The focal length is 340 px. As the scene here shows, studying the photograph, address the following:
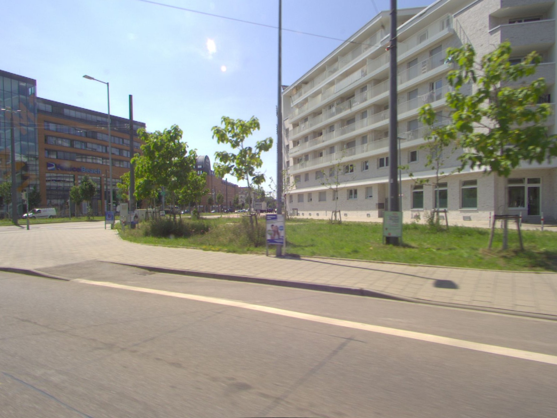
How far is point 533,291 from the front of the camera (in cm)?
620

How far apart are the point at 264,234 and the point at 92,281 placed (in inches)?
248

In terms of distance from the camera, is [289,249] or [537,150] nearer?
[537,150]

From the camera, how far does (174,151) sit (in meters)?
18.6

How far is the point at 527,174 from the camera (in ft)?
84.9

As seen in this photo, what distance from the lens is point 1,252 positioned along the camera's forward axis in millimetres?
12668

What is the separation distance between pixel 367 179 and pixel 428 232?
2359cm

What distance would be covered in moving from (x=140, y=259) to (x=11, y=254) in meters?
5.38

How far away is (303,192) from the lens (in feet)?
183

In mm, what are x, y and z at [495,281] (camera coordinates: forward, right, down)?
(6932, 4407, 1423)

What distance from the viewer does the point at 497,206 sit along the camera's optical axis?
1030 inches

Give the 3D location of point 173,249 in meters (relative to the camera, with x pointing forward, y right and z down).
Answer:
(12.24, -3.77, 1.41)

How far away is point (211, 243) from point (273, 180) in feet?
76.2

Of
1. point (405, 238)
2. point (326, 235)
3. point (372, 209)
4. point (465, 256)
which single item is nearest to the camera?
point (465, 256)

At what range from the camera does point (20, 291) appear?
6.96 m

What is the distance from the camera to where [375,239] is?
45.8 ft

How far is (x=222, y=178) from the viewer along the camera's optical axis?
1395 centimetres

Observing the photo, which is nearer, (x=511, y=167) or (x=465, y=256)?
(x=511, y=167)

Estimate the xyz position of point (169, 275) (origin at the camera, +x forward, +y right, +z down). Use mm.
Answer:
(8891, -2842, 1659)

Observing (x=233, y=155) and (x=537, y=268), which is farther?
(x=233, y=155)

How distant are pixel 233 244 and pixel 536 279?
8872 mm

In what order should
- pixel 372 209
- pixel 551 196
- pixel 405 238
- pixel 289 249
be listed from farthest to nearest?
1. pixel 372 209
2. pixel 551 196
3. pixel 405 238
4. pixel 289 249

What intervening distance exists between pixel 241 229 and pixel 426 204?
2481cm
